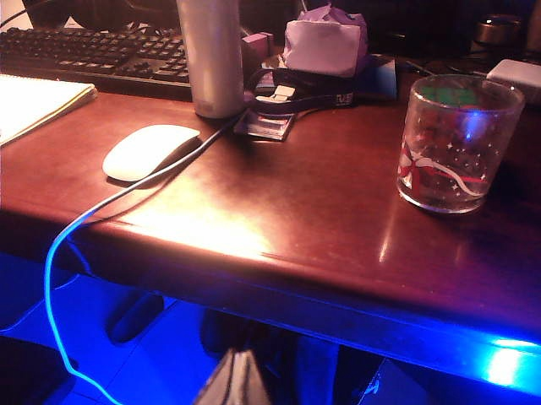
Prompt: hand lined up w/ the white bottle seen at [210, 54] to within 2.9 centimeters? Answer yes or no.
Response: no

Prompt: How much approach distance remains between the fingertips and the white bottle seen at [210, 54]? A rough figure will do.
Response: 39 centimeters.

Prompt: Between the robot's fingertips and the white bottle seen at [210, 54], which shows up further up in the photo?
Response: The white bottle seen at [210, 54].

